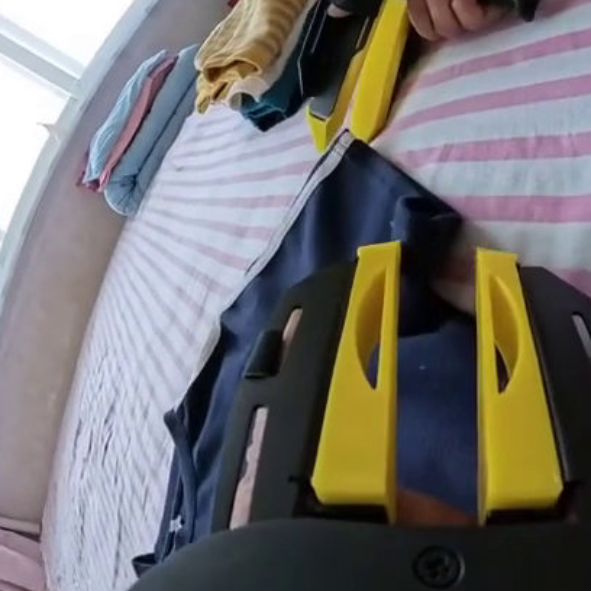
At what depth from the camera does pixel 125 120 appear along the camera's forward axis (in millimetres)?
1721

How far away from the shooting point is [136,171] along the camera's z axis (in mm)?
1773

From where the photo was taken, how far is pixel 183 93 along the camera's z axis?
5.723 feet

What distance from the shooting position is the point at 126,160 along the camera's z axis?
1755 mm

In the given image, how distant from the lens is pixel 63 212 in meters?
2.36

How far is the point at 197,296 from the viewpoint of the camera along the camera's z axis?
67.1 cm

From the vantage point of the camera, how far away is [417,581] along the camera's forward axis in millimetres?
48

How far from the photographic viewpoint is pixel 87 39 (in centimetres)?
234.3

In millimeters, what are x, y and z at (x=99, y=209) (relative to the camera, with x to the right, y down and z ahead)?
(-1215, -474, 2380)

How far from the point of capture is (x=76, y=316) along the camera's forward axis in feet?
8.06
